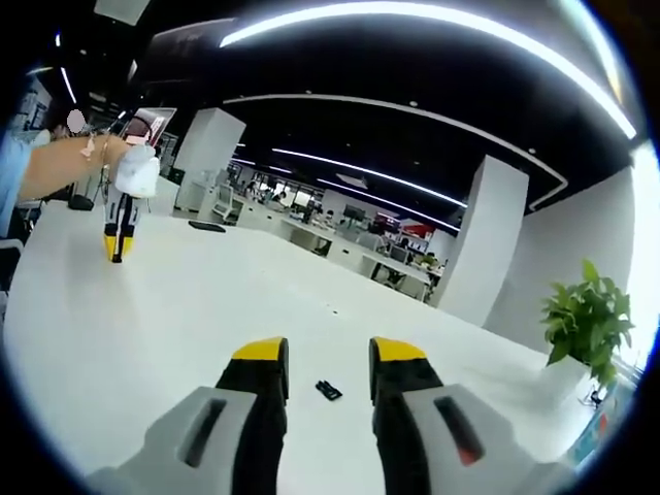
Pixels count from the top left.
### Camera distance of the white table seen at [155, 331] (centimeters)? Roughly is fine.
Close to 19 cm.

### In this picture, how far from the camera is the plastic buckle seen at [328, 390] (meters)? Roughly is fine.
Roughly 0.23 m.

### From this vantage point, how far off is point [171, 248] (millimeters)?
It's roughly 439 mm from the lens.

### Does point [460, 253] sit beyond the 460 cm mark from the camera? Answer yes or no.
No.

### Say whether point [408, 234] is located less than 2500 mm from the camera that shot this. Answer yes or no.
No.

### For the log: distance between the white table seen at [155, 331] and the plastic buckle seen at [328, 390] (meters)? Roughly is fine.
Straight line: 0.23 m.

